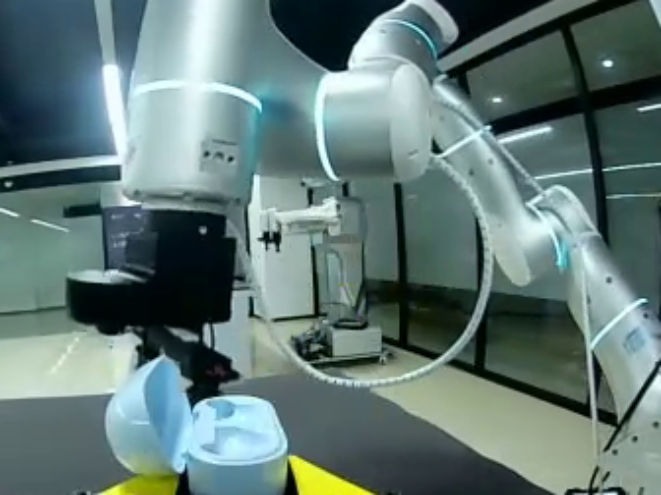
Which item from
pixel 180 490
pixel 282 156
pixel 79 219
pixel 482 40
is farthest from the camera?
pixel 79 219

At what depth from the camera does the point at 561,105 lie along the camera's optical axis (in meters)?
2.325

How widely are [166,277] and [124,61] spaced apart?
3.484 meters

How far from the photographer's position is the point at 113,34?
2300mm

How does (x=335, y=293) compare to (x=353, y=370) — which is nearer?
(x=353, y=370)

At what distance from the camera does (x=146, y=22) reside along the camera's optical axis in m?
0.252

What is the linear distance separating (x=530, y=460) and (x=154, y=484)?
1934 millimetres

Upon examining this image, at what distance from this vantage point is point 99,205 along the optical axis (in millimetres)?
4607

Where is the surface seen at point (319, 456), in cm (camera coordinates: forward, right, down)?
(41.5, -0.5, 22.8)

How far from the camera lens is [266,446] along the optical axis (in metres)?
0.093

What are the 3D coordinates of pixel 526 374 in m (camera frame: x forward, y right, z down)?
(2.495, 1.359, 0.789)

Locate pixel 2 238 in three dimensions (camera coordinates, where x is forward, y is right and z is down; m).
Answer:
(4.054, -4.074, -0.262)

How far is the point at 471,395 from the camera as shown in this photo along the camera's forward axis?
2434mm

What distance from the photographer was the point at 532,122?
2.573m

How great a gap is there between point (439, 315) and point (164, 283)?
3316 mm

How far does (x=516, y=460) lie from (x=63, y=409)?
1777mm

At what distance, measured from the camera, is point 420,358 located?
3.269 meters

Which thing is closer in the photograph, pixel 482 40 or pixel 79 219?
pixel 482 40

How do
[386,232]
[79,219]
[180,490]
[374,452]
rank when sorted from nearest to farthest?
1. [180,490]
2. [374,452]
3. [386,232]
4. [79,219]

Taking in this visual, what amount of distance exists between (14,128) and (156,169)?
4627 millimetres

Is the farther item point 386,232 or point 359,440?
point 386,232

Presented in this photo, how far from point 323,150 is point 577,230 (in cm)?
49.4

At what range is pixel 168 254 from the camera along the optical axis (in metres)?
0.252
